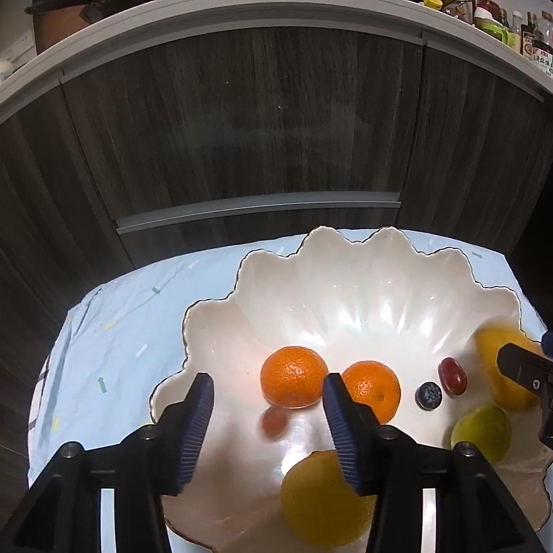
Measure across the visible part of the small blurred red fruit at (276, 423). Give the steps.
True span ≈ 2.0 cm
Edges: (260, 419), (288, 427)
Apparent span = √((288 − 260)² + (427 − 419)²) = 29 px
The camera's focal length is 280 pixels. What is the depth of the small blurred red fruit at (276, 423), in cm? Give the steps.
Distance = focal length × true span / apparent span = 280 × 2.0 / 29 = 19.3 cm
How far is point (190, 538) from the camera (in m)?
0.096
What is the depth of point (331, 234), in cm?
21.5
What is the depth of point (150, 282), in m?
0.284
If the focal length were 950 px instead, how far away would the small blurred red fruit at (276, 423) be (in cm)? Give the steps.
Distance = focal length × true span / apparent span = 950 × 2.0 / 29 = 65.5 cm
